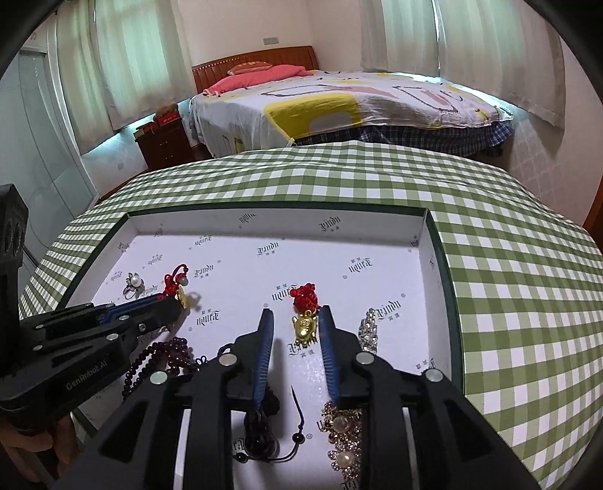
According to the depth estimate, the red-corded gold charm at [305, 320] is 14 cm from the camera.
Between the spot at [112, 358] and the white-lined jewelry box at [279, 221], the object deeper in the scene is the white-lined jewelry box at [279, 221].
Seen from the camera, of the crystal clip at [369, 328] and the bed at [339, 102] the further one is the bed.
